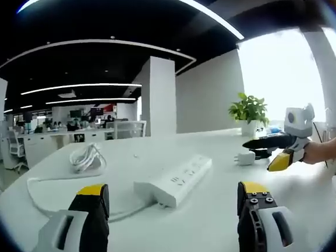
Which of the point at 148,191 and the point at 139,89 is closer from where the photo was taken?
the point at 148,191

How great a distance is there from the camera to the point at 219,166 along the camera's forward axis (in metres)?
0.313

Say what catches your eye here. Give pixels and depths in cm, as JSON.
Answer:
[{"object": "small white charger", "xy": [246, 158], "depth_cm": 29.4}, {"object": "white desk", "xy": [171, 231], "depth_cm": 10.8}, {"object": "potted plant", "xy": [249, 110], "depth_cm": 81.5}, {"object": "white power strip", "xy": [175, 181], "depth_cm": 20.1}]

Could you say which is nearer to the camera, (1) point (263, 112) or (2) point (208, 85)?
(1) point (263, 112)

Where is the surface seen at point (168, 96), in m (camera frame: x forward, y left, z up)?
(3.070, -0.014, 0.736)

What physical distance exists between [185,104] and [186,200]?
3651mm

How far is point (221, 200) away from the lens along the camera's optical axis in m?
0.164

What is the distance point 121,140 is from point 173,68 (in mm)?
2895

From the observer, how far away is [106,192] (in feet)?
0.300

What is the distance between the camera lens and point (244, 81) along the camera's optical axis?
2070mm

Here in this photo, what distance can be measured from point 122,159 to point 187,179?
0.936 ft

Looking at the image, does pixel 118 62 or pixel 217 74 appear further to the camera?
pixel 118 62

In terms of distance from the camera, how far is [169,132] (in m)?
3.079

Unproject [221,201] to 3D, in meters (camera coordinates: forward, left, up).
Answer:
(0.161, -0.086, -0.122)

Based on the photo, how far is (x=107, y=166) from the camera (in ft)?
1.068

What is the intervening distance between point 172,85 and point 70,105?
15.270 ft

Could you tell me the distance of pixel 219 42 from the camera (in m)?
2.264

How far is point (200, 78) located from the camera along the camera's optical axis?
3.112m
